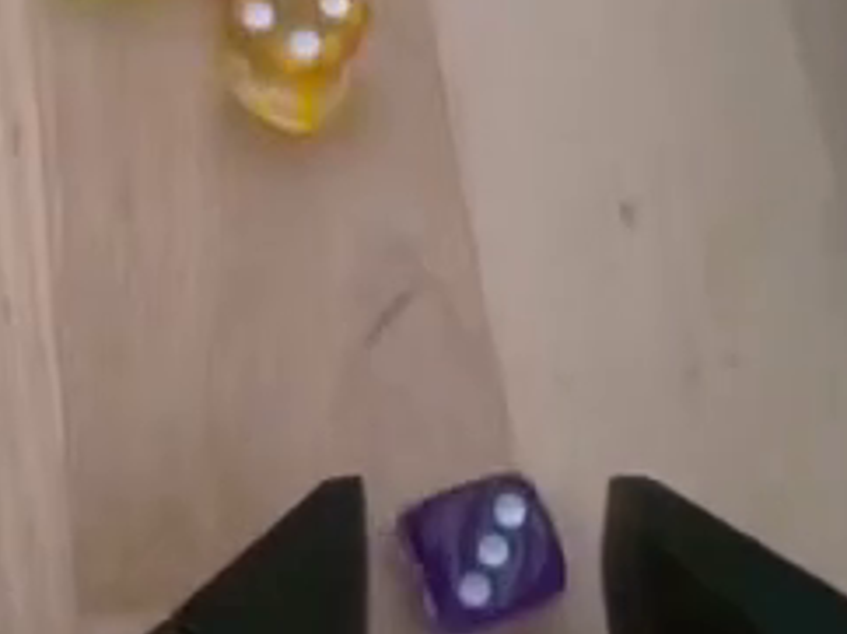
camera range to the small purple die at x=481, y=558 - 4.5 inches
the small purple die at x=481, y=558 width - 0.6 inches
